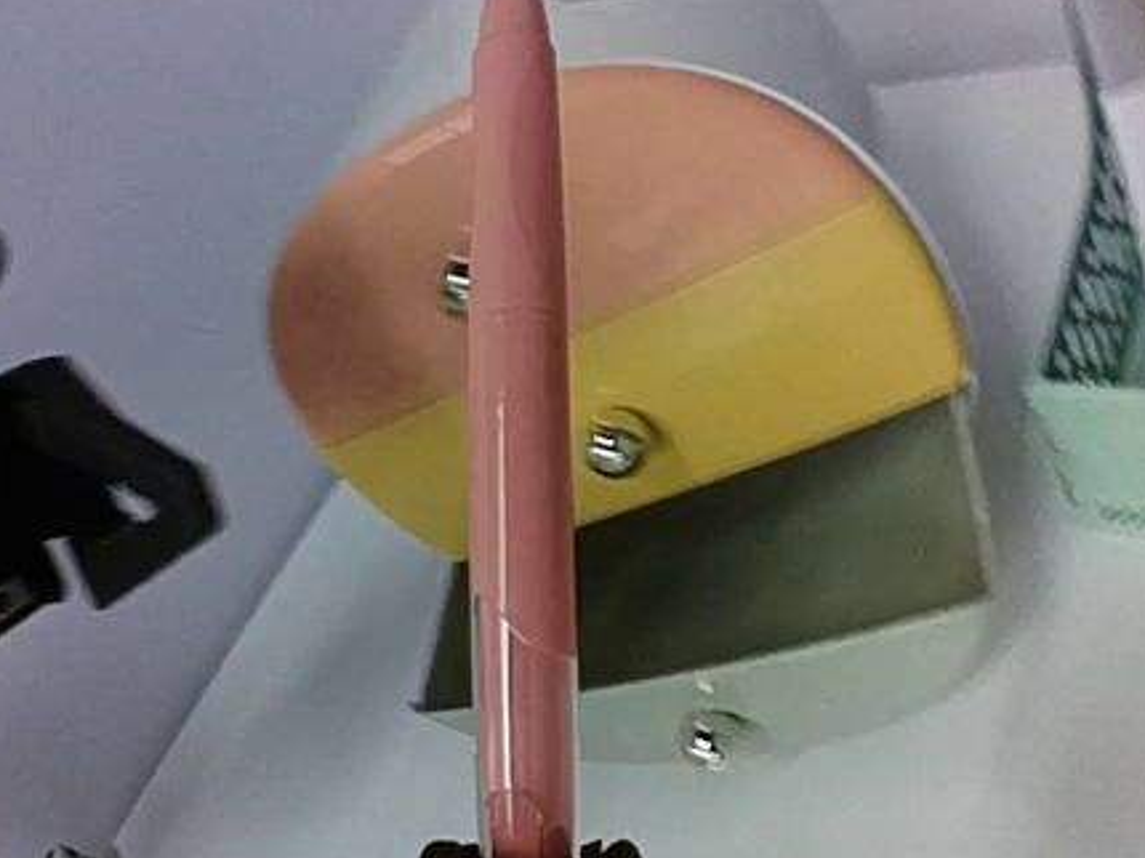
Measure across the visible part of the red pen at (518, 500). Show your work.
Physical size ≈ 1.1 cm
Edge pixels: (472, 502), (570, 499)
Size in the image = √((570 - 472)² + (502 - 499)²) = 98 px
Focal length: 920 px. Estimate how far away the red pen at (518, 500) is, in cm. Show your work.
Depth = focal length × physical size / size in the image = 920 × 1.1 / 98 = 10.3 cm
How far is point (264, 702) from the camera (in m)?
0.571
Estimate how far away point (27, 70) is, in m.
0.529
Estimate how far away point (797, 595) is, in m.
0.267
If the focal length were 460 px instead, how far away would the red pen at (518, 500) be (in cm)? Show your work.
Depth = focal length × physical size / size in the image = 460 × 1.1 / 98 = 5.2 cm
